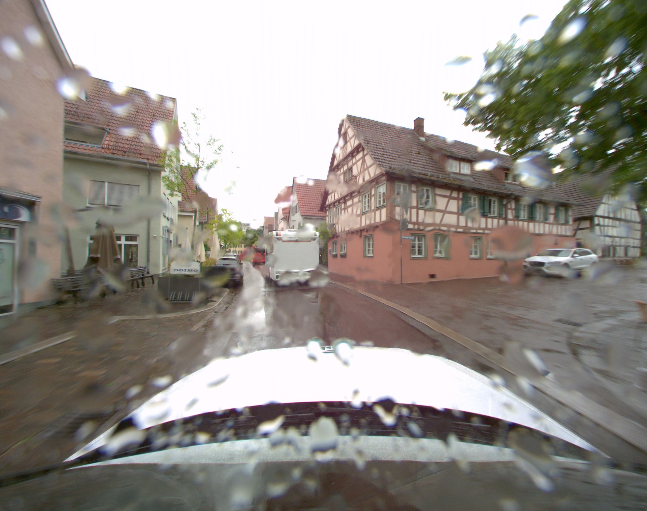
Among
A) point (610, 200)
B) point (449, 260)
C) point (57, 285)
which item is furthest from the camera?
point (449, 260)

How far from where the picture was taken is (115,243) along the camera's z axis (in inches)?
361

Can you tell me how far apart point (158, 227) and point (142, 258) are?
1.92 meters

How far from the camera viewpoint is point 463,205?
1380 cm

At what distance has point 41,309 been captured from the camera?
257 inches

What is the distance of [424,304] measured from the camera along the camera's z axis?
707 cm

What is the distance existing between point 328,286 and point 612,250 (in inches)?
1044

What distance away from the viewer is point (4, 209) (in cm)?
572

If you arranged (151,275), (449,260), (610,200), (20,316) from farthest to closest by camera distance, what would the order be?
(449,260) > (151,275) > (20,316) > (610,200)

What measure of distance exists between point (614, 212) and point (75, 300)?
35.8m

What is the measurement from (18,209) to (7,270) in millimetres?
1522

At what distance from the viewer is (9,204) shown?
229 inches

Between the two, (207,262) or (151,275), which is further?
(151,275)

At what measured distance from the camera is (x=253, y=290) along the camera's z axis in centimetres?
1066

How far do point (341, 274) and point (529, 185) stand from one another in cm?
1509

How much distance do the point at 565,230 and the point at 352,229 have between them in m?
15.7

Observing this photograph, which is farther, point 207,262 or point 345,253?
point 345,253

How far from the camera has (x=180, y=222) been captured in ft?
82.9

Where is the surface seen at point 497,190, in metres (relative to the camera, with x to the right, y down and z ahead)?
(10.07, -3.75, 14.34)

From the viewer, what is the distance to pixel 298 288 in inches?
441

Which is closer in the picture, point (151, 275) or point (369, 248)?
point (151, 275)

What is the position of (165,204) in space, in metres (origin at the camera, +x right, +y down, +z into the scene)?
(-10.70, -3.19, 15.91)

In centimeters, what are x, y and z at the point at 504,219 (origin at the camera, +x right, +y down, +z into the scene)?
(1101, -213, 1511)
